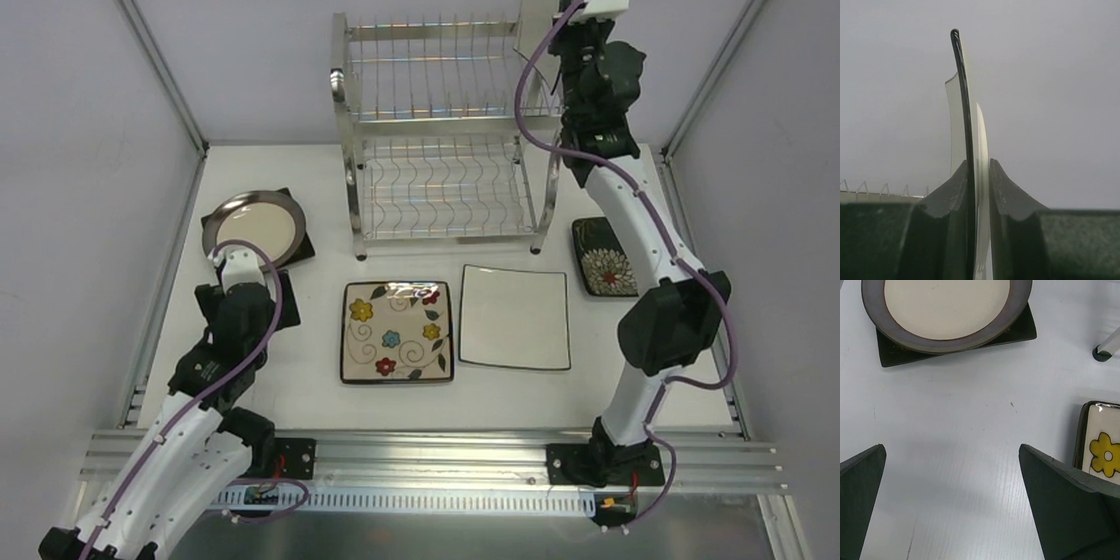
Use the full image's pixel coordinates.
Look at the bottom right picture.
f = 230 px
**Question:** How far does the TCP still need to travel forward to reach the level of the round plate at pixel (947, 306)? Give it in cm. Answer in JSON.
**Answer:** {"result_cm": 23.4}

